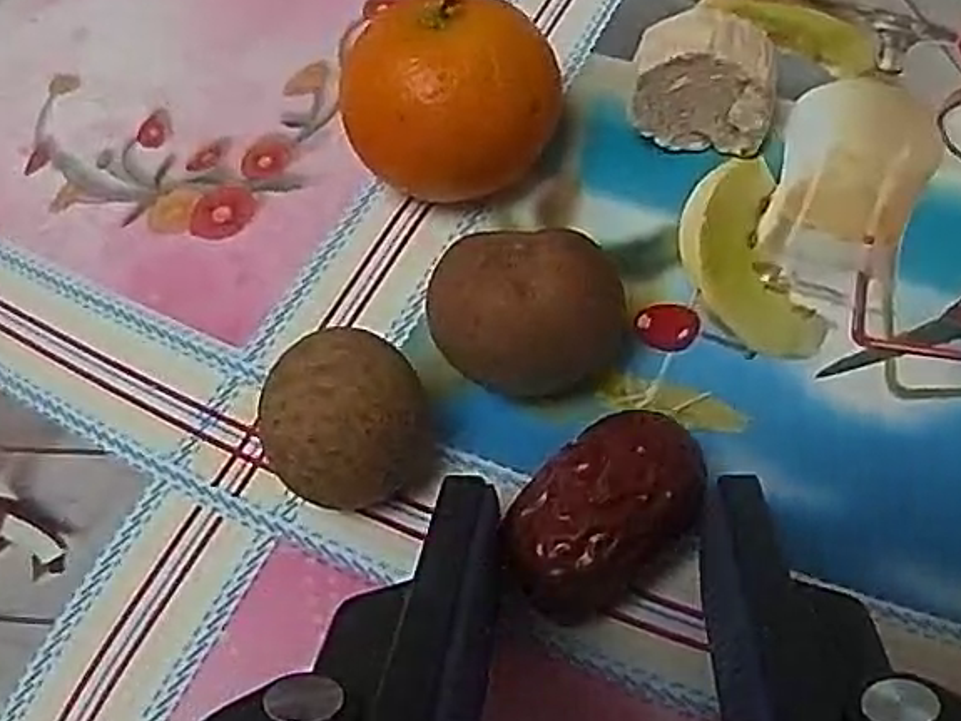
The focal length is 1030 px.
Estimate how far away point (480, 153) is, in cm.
15.4
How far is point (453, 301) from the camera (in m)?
0.133
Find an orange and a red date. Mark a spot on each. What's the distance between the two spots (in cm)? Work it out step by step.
Orange: pixel (452, 92), depth ~ 15.0 cm
Red date: pixel (602, 507), depth ~ 11.8 cm
Offset across the image ~ 5.8 cm
Depth offset = 15.0 - 11.8 = 3.2 cm
Distance = sqrt(offset across the image**2 + depth offset**2) = sqrt(5.8**2 + 3.2**2) = 6.6 cm
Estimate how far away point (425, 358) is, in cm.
14.9
